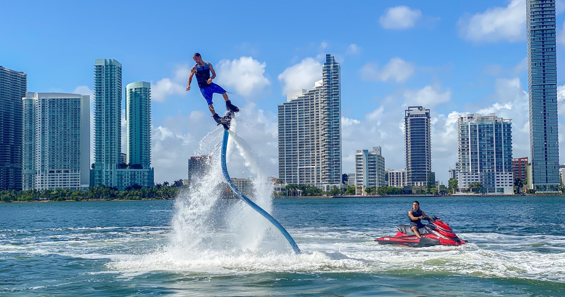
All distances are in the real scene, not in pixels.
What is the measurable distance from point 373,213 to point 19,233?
4162 cm

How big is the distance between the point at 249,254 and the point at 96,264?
5.99 metres

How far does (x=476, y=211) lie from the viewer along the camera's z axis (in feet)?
235

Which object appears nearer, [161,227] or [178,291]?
[178,291]

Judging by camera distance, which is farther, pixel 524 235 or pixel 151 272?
pixel 524 235

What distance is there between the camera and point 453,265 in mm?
18047

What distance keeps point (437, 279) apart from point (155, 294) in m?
8.44

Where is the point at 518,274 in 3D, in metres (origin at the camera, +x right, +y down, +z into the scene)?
(7.49, 4.02, 16.19)

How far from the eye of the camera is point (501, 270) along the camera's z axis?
1684 centimetres

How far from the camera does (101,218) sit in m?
62.6

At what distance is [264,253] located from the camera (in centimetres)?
2031

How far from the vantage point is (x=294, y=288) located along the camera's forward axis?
14.8 metres

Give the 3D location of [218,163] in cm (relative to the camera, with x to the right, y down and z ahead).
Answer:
(-226, 52, 1808)

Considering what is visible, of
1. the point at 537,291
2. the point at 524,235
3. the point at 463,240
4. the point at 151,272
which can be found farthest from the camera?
the point at 524,235

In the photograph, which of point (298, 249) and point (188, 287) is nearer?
point (188, 287)

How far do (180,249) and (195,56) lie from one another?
9.31 meters

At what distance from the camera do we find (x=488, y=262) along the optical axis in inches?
715

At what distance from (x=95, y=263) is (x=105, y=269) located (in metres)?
2.23

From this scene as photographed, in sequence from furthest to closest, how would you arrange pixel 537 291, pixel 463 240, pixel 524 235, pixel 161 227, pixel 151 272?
pixel 161 227
pixel 524 235
pixel 463 240
pixel 151 272
pixel 537 291

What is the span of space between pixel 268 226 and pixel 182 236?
431 cm

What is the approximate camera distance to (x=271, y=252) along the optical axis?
2023 cm

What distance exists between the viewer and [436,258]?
63.7ft

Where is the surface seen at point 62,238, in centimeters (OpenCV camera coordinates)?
(-1395, 575, 3234)
